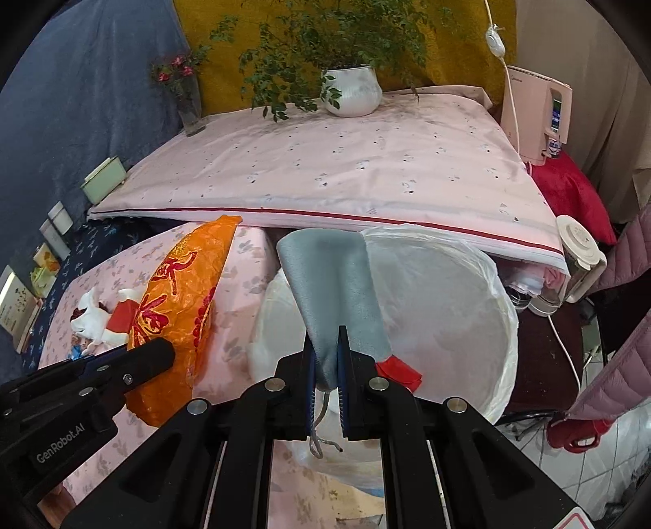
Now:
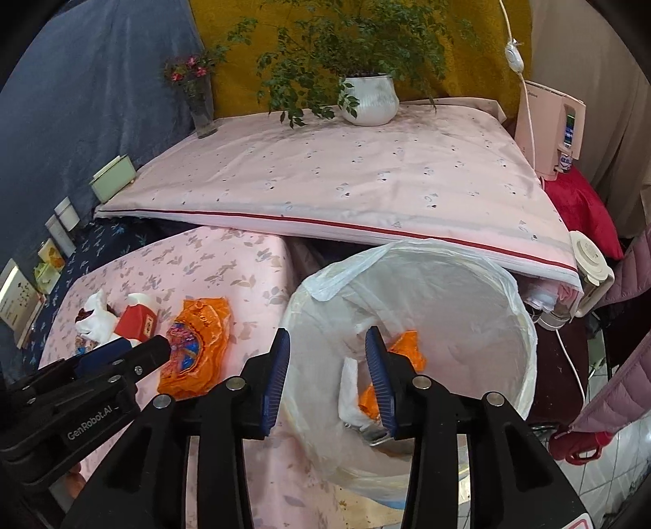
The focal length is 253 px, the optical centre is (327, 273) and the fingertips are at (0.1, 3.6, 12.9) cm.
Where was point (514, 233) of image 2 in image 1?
[494, 216]
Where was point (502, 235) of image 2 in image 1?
[482, 218]
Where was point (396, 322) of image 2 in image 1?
[379, 309]
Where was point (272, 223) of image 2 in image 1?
[253, 215]
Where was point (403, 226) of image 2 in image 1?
[378, 212]
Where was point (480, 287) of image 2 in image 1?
[459, 271]
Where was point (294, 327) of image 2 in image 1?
[271, 314]
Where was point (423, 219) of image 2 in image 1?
[400, 205]
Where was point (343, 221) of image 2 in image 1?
[320, 210]
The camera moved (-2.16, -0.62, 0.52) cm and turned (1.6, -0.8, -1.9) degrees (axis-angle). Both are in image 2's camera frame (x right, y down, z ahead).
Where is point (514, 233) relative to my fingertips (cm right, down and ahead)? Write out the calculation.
Match in image 1: (494, 216)
Lens distortion: too large to triangulate
Estimated depth ≈ 23.5 cm
Right of the camera ≈ 22.0 cm
Down from the camera ≈ -4.7 cm
From the fingertips = (right, down, depth) - fingertips = (22.0, -4.7, 23.5) - (0.1, 3.6, 12.9) = (21.9, -8.3, 10.6) cm
If I closed now, would that point be between the fingertips? no
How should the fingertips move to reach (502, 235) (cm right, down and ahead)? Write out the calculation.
Match in image 1: (482, 218)
Lens distortion: too large to triangulate
Estimated depth ≈ 23.9 cm
Right of the camera ≈ 20.4 cm
Down from the camera ≈ -4.4 cm
From the fingertips = (right, down, depth) - fingertips = (20.4, -4.4, 23.9) - (0.1, 3.6, 12.9) = (20.3, -8.0, 11.0) cm
If I closed now, would that point be between the fingertips? no
